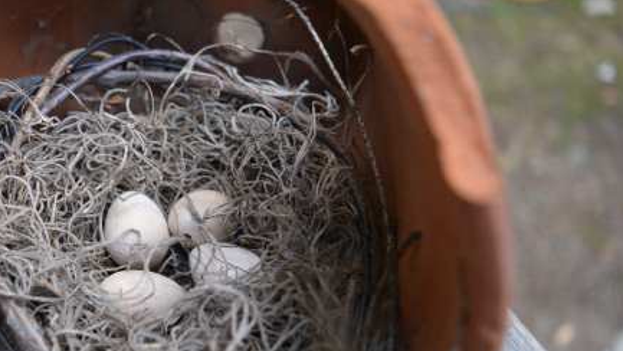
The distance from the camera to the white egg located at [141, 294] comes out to three hundred ninety-three millimetres.
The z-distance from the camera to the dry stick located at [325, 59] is four hundred fourteen millimetres.
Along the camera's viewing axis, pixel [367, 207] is three hundred eighty-six millimetres out.
